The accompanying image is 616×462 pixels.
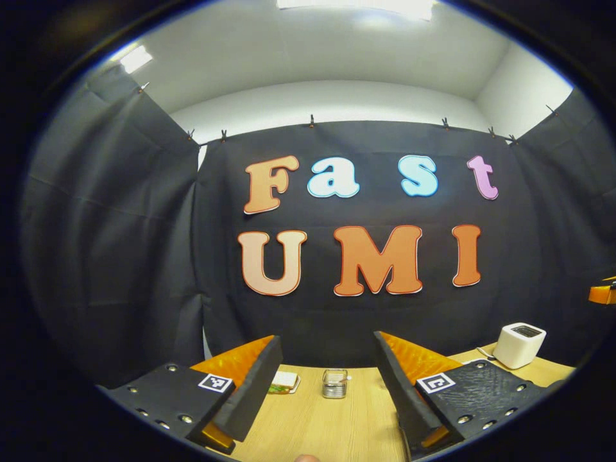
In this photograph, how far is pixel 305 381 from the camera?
539mm

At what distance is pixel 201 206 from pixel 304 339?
34.55 inches

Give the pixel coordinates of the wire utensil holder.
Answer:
[334, 383]

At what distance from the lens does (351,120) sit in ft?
2.879

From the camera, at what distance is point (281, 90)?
117.5 cm

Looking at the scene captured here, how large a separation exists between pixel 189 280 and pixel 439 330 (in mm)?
1153

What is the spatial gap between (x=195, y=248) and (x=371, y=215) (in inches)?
32.92

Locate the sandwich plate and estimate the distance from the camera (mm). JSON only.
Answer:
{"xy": [285, 379], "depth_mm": 503}

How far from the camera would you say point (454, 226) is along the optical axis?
0.695m

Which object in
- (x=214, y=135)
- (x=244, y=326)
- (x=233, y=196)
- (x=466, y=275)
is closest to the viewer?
(x=466, y=275)

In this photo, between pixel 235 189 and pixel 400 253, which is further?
pixel 235 189

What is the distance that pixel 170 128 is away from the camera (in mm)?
809

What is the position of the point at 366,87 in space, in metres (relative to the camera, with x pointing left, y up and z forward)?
(-0.383, 1.165, 1.054)

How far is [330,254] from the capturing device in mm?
780

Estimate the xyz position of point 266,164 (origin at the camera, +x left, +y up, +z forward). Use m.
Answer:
(0.201, 0.358, 0.908)

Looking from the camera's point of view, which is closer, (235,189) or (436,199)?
(436,199)

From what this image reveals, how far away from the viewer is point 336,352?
721 mm

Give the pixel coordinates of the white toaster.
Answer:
[518,344]

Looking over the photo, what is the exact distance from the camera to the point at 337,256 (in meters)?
0.774

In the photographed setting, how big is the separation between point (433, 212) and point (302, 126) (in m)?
0.794
